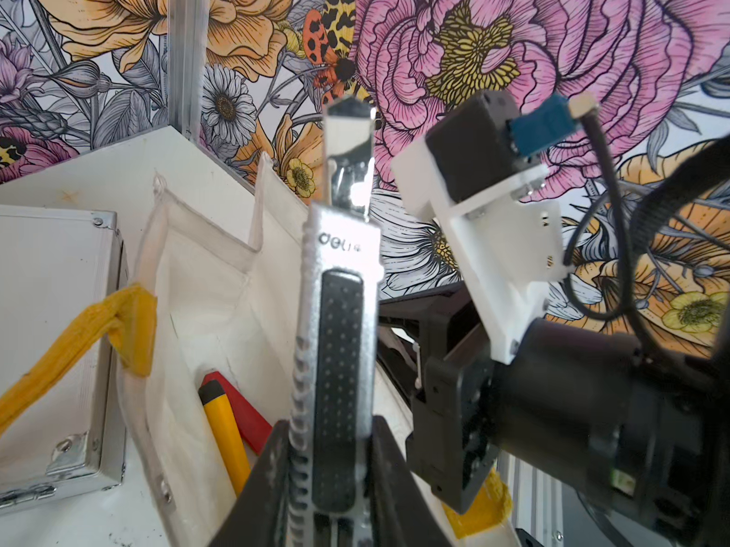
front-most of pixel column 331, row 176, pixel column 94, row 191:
pixel column 331, row 176
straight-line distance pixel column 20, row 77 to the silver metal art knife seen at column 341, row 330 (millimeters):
491
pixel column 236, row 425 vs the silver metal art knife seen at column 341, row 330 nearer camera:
silver metal art knife seen at column 341, row 330
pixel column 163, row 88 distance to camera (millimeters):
480
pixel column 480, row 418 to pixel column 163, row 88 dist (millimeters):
629
